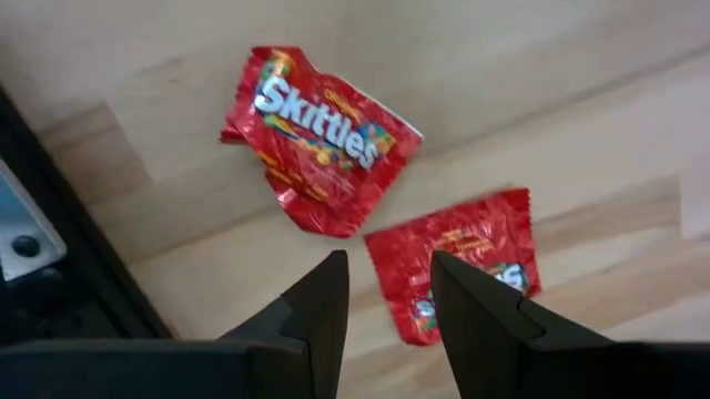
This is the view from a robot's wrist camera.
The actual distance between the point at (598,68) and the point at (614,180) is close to 0.057 m.
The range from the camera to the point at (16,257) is 0.140 m.
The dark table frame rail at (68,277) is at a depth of 0.150 m.
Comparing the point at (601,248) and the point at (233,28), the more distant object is the point at (601,248).
